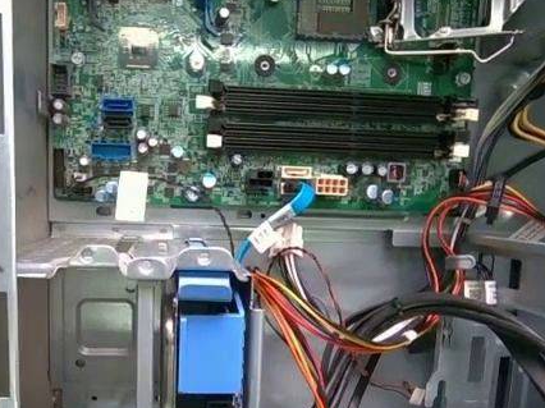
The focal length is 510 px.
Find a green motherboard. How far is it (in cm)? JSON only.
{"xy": [223, 73], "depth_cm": 28.6}
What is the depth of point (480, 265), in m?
0.278
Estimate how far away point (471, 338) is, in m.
0.273
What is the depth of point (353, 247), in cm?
31.6
